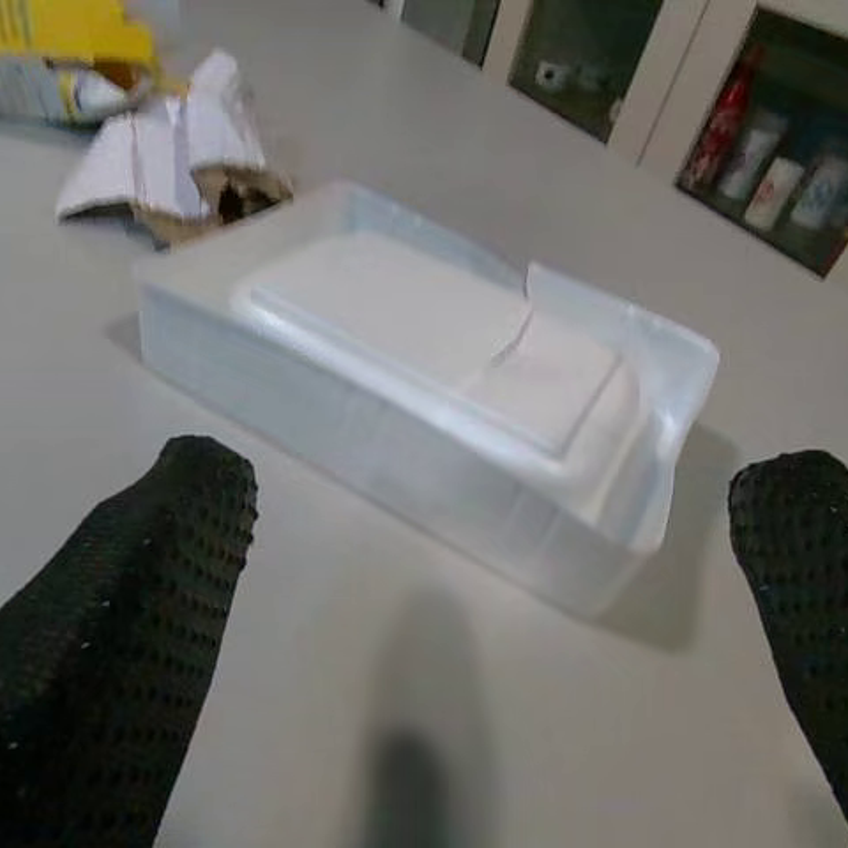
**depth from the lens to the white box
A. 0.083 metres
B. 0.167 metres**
B

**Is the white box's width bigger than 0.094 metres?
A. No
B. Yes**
B

